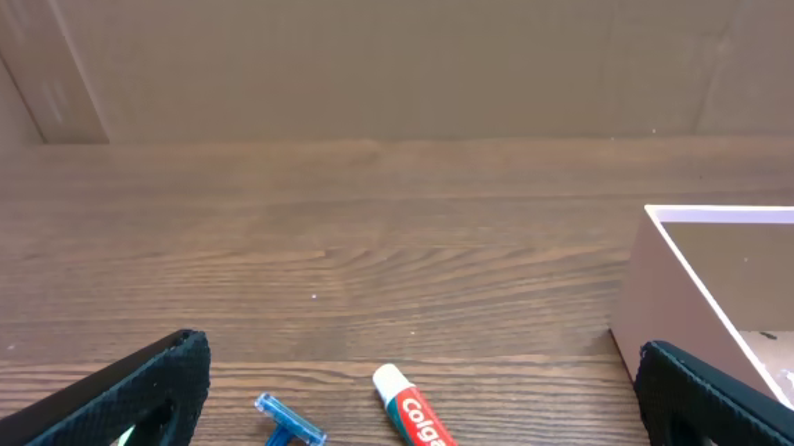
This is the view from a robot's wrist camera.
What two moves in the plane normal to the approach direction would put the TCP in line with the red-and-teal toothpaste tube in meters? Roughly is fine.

left: 0.00 metres and down: 0.14 metres

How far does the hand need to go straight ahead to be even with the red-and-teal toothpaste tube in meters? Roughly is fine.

0.09 metres

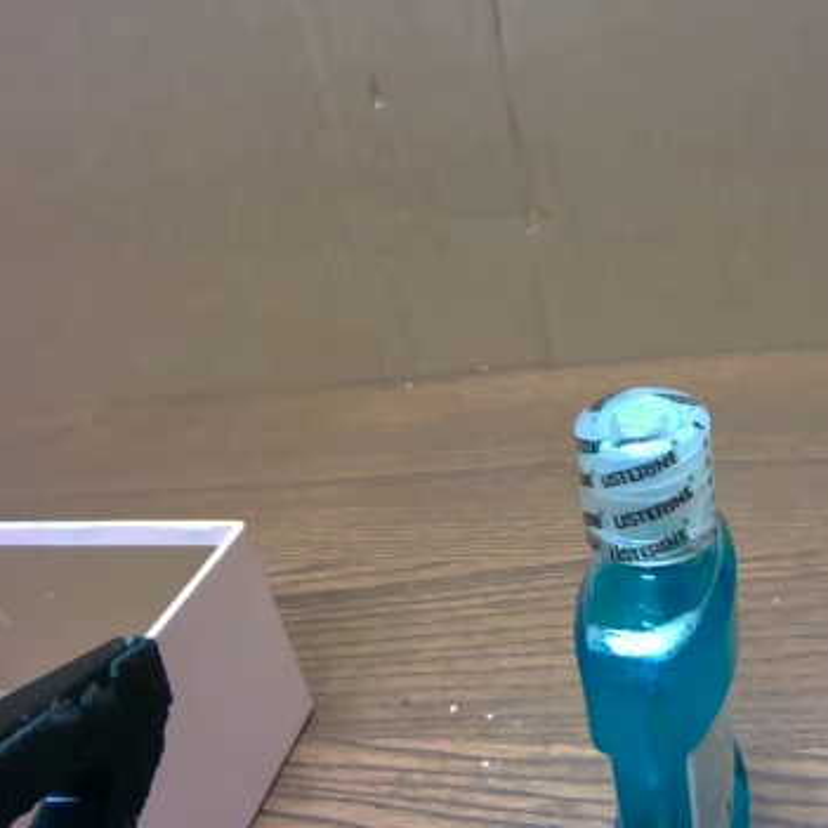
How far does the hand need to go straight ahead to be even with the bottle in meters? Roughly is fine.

0.05 metres

